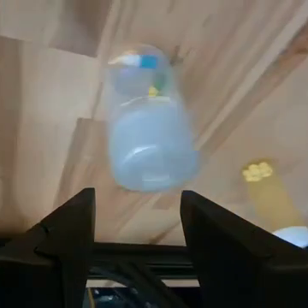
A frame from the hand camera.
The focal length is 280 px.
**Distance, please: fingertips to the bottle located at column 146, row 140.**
2.7 centimeters in a straight line.

